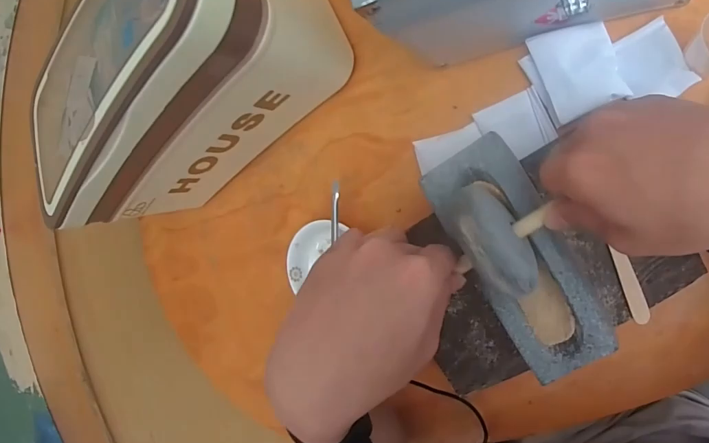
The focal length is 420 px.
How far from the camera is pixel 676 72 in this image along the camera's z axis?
0.241 meters

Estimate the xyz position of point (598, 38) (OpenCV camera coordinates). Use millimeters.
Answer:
(183, -146, 268)

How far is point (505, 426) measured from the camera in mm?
364

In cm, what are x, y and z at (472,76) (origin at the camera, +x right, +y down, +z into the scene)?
(9.5, -12.4, 33.4)

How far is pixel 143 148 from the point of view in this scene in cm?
29.7

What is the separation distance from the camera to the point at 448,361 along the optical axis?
13.23 inches

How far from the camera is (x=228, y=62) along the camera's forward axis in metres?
0.259

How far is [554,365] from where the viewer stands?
0.801 ft

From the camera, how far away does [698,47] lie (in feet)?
0.760

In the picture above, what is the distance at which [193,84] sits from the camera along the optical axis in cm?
26.0

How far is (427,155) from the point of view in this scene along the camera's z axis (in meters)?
0.351

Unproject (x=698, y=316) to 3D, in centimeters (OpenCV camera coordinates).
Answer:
(27.9, 8.7, 26.0)
